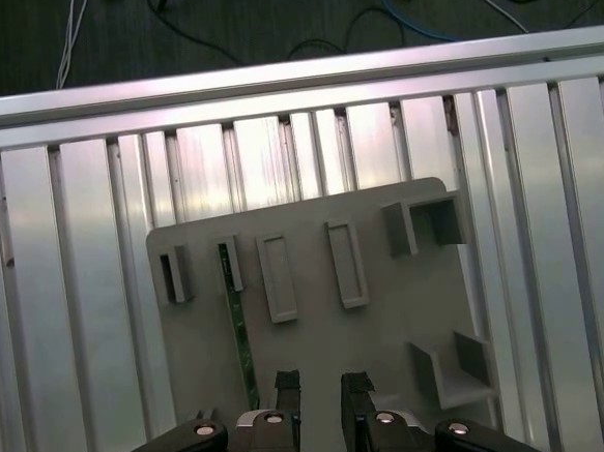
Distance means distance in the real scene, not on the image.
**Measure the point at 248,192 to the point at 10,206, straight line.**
Approximately 16.2 cm

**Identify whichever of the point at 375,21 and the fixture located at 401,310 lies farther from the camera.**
The point at 375,21

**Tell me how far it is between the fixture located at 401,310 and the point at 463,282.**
Approximately 4.8 cm

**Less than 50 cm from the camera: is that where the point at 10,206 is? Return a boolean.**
True

